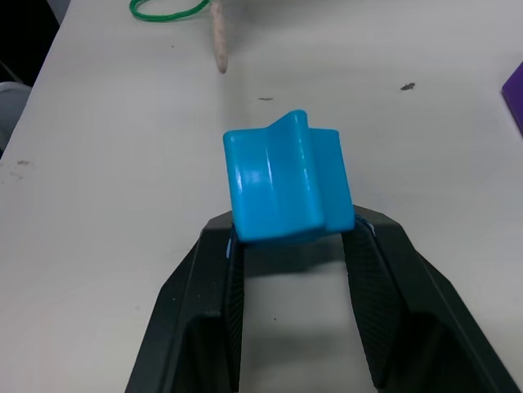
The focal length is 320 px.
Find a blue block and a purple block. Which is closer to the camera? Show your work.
Blue block: at (286, 168), depth: about 7.7 cm
Purple block: at (509, 93), depth: about 12.1 cm
Compare the depths: 7.7 < 12.1
Closer: blue block
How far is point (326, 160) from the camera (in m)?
0.084
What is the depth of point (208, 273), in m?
0.066
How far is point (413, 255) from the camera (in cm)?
6.7
